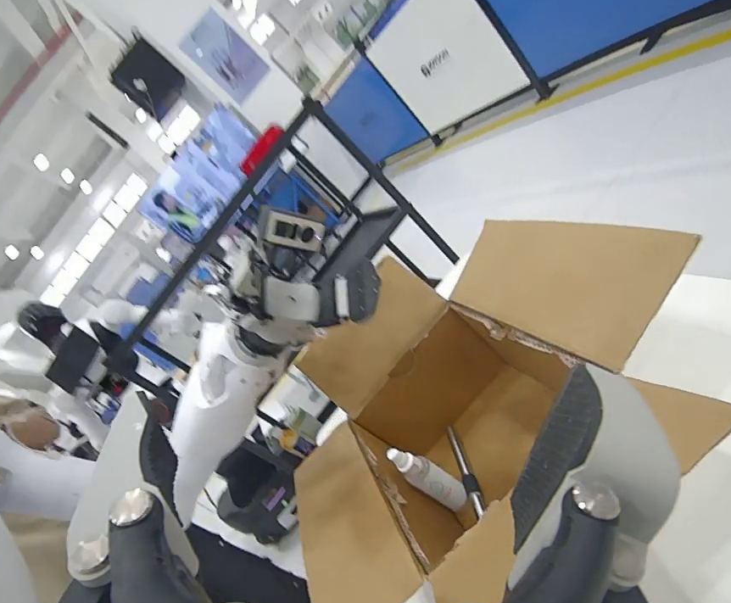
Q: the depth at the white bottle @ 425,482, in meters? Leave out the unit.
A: 0.491
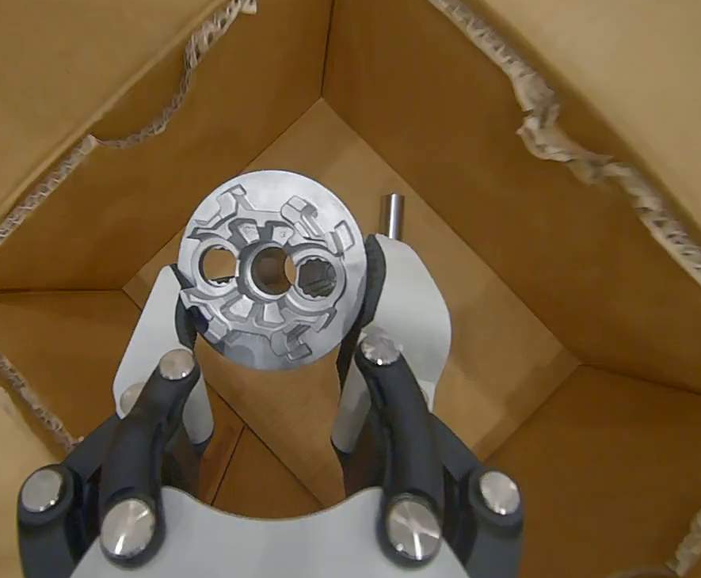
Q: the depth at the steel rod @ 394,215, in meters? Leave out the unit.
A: 0.289
